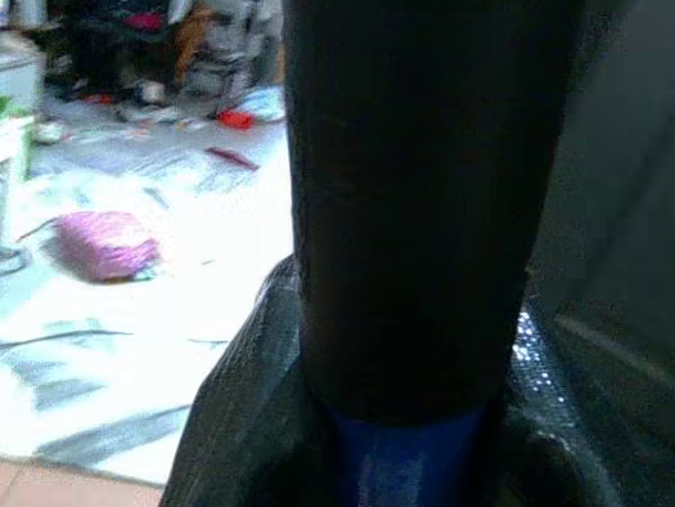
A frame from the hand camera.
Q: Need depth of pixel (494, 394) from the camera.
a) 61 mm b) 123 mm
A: a
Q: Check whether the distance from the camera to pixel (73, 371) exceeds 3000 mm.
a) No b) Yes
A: a
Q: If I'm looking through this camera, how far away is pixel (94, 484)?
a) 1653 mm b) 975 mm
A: b
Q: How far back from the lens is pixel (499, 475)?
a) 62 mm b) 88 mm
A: a
